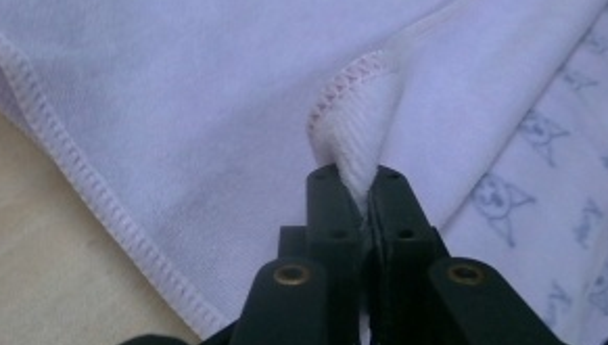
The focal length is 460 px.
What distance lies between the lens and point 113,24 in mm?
140

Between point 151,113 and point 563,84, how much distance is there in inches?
7.87

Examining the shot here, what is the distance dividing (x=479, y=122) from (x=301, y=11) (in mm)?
85

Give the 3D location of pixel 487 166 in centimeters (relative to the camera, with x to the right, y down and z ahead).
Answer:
(7.2, -0.2, 17.6)

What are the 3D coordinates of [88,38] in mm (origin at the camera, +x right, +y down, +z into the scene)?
(-62, -39, 132)

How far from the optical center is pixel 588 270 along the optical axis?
0.18m

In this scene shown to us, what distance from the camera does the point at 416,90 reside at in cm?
18.1

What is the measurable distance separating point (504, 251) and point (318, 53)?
104 millimetres

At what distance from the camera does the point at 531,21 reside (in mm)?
219

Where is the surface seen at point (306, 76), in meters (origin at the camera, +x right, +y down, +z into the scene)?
(0.001, -0.037, 0.173)

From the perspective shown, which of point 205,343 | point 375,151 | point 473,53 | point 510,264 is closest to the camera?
point 205,343

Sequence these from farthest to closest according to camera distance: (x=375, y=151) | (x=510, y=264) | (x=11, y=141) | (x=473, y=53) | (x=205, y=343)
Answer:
(x=473, y=53), (x=510, y=264), (x=11, y=141), (x=375, y=151), (x=205, y=343)

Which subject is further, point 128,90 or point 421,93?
point 421,93

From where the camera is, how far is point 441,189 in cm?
15.9

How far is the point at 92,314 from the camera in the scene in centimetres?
11.8

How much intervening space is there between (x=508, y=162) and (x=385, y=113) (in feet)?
0.30

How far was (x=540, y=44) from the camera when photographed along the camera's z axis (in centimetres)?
21.1

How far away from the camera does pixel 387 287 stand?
0.253ft

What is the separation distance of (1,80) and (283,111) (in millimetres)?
84

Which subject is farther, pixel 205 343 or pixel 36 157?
pixel 36 157

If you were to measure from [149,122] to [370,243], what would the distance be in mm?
78

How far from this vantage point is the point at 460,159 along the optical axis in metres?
0.17
